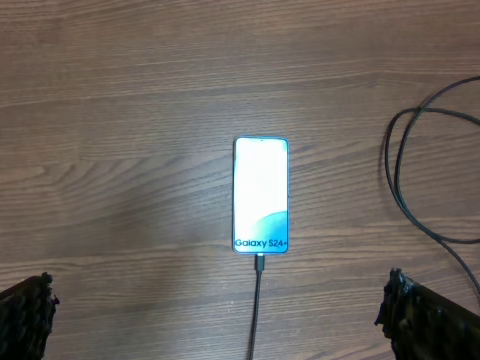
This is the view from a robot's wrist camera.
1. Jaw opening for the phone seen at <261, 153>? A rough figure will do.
Something like 8 centimetres.
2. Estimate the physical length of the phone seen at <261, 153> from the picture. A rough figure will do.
16 centimetres.
